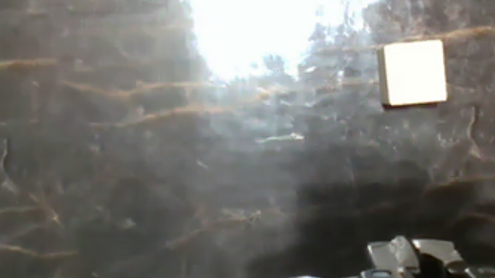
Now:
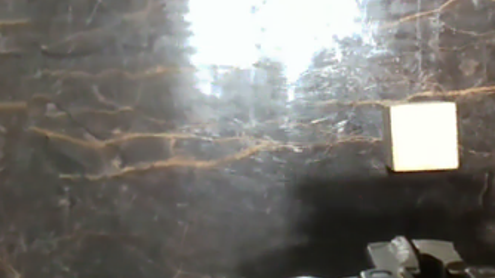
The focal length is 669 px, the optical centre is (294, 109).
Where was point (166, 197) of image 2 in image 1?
[186, 139]
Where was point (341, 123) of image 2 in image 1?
[340, 67]
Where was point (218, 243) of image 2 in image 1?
[234, 179]
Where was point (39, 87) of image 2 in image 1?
[67, 45]
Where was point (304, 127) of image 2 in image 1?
[308, 73]
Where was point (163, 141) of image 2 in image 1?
[181, 89]
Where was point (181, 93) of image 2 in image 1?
[195, 46]
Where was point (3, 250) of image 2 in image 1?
[42, 194]
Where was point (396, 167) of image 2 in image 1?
[391, 102]
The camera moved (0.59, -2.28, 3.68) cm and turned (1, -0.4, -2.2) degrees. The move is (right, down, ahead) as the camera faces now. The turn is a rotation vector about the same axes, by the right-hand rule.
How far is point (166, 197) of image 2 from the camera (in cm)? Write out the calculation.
Same point in image 1: (186, 139)
Lens distortion: small
Corrected for the turn = (186, 139) rotated by (-1, 0.4, 2.2) degrees = (189, 147)
Shift in y = 147 - 197 = -50 px
Pixels from centre = 147 - 109 = 38 px
Depth = (focal length * move down - pixels from centre * move ahead) / shift = (669 * (-2.28) - 38 * 3.68) / (-50) = (-1525.32 - 139.84) / (-50) = -1665.16 / (-50) = 33.3 cm
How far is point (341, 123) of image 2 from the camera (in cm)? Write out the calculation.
Same point in image 1: (340, 67)
Lens distortion: small
Corrected for the turn = (340, 67) rotated by (-1, 0.4, 2.2) degrees = (346, 81)
Shift in y = 81 - 123 = -42 px
Pixels from centre = 81 - 109 = -28 px
Depth = (focal length * move down - pixels from centre * move ahead) / shift = (669 * (-2.28) - (-28) * 3.68) / (-42) = (-1525.32 - (-103.04)) / (-42) = -1422.28 / (-42) = 33.9 cm
